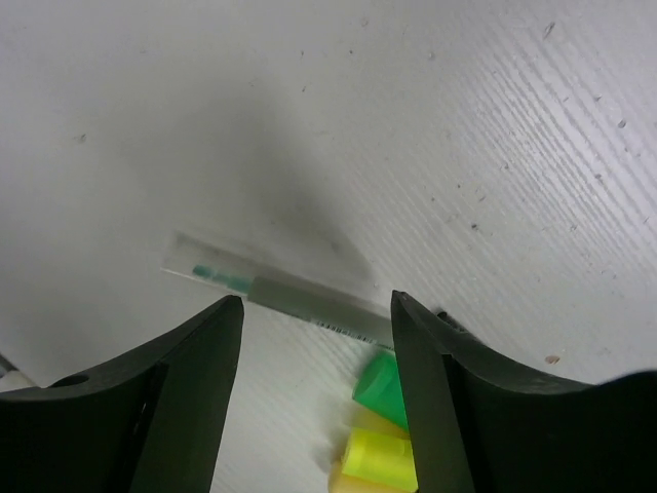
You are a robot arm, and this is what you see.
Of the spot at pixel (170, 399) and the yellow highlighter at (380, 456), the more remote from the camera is the yellow highlighter at (380, 456).
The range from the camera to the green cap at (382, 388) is 0.170 m.
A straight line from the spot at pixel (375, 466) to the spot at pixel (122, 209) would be 0.154 m long.
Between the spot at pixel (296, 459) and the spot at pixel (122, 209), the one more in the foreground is the spot at pixel (122, 209).
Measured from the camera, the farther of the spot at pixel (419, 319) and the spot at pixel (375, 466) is the spot at pixel (375, 466).
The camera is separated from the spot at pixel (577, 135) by 0.150 m.
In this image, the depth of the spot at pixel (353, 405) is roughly 0.191 m.
